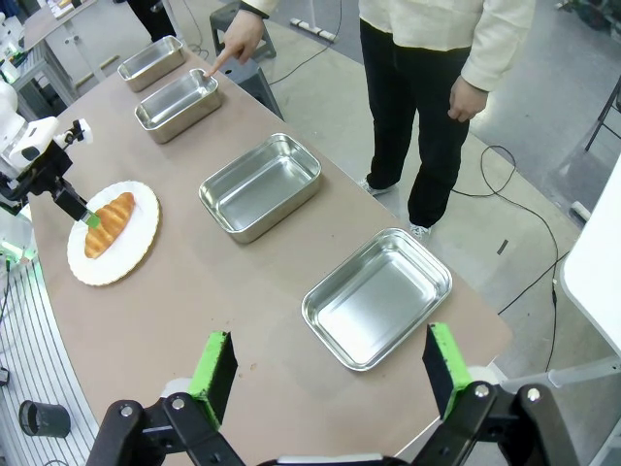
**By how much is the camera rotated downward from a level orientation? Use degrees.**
61 degrees

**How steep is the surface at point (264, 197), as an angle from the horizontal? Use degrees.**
2 degrees

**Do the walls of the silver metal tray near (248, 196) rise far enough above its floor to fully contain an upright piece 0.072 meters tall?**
No

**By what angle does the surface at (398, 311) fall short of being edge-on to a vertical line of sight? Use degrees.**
67 degrees

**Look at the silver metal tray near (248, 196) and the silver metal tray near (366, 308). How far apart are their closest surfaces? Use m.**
0.126 meters

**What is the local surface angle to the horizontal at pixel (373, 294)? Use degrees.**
11 degrees

